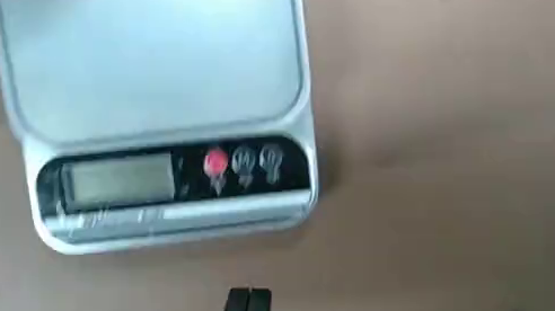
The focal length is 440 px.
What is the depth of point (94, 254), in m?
0.248
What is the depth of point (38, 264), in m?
0.246
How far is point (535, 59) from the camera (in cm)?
26.1
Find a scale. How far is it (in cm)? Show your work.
Location: (156, 76)
Edge pixels: (0, 84), (306, 44)
Size in the image = √((306 − 0)² + (84 − 44)²) = 309 px
Physical size ≈ 14.5 cm
Distance from the camera = focal length × physical size ÷ size in the image = 440 × 14.5 ÷ 309 = 20.6 cm
